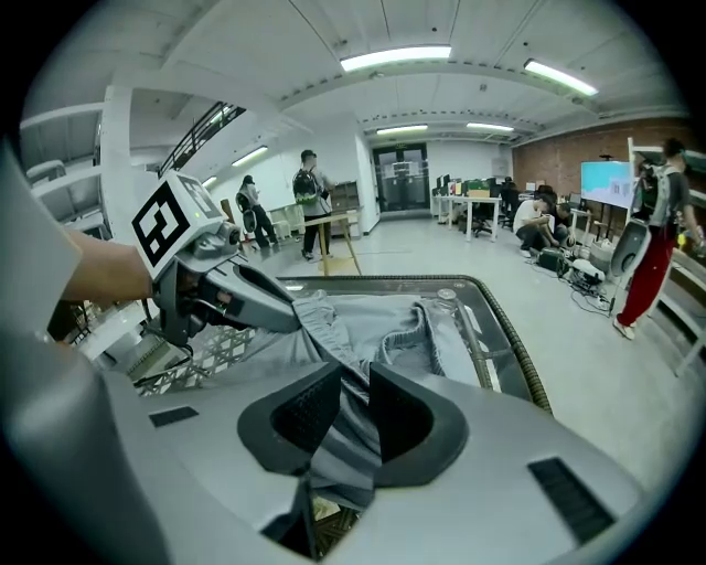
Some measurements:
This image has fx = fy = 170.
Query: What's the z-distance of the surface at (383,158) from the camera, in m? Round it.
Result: 4.67
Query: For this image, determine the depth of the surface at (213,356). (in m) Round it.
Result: 0.20
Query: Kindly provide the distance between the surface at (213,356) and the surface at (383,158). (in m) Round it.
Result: 6.22
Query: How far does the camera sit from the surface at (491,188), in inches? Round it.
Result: 83
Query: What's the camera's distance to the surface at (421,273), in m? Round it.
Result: 1.79
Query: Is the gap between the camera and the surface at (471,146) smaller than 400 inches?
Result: Yes
